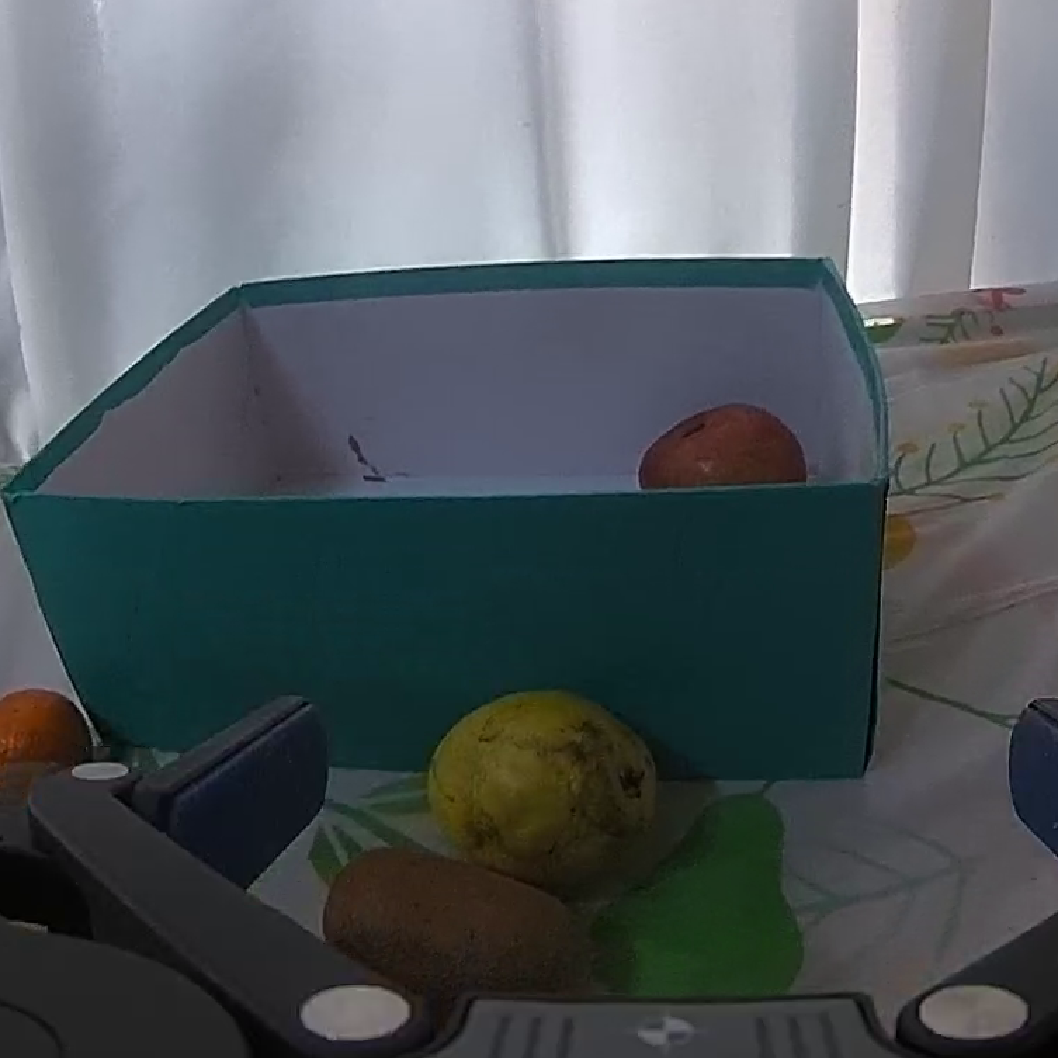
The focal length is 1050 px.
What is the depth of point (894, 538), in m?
0.45
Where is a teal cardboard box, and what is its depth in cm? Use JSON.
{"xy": [224, 573], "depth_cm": 29.9}
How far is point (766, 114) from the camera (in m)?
0.58
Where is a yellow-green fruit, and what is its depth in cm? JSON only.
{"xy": [544, 788], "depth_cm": 26.4}
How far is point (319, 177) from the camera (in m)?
0.53
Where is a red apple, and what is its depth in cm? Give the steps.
Pixel: (731, 446)
Edge pixels: (648, 448), (798, 441)
Size in the image = sqrt((798 - 648)**2 + (448 - 441)**2) = 150 px
Physical size ~ 6.4 cm
Depth = focal length * physical size / size in the image = 1050 * 6.4 / 150 = 44.8 cm
